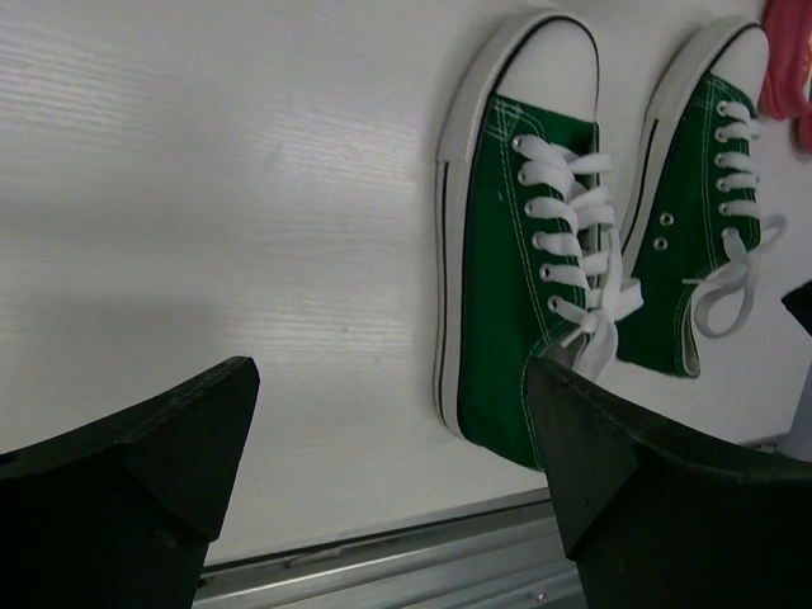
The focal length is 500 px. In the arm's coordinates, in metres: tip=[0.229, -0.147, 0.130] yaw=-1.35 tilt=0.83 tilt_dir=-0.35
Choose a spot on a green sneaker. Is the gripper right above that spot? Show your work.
Green sneaker: pixel (525, 297)
Where the gripper would land: (277, 298)
Error right in the image ≈ 0.118 m
Error up in the image ≈ -0.003 m
Image right, in the arm's axes = (cos(yaw), sin(yaw)) = (cos(-1.35), sin(-1.35)) = (0.219, -0.976)
Image up, in the arm's axes = (-sin(yaw), cos(yaw)) = (0.976, 0.219)
Move = error right × image right + error up × image up = 0.118 × (0.219, -0.976) + (-0.003) × (0.976, 0.219) = (0.023, -0.116) m
Target = tip + move = (0.229, -0.147) + (0.023, -0.116) = (0.252, -0.263) m
Length of the move = √(0.023² + (-0.116)²) = 0.118 m
Lined up (within 0.02 m)? 0.118 ≥ 0.02, so no
